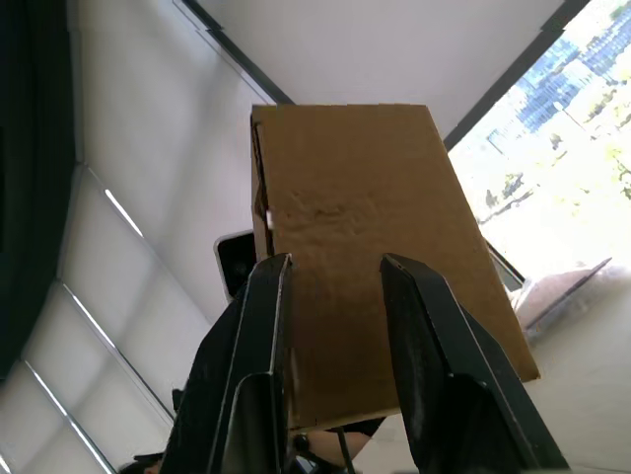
Does the surface at (245, 72) lie farther from the camera than the surface at (314, 360)? Answer yes or no. Answer: yes
Does the surface at (442, 266) lie farther from the camera than the surface at (603, 311)? Answer yes or no. Answer: no
Does the surface at (390, 262) lie farther from the camera than the surface at (328, 150)? Answer yes or no. Answer: no
The surface at (412, 202): more than 6.1 inches from the lens or not? Answer yes or no. Answer: no
How far is the surface at (328, 150) located from the surface at (603, 311) (inches)? Digits only. Answer: 19.5
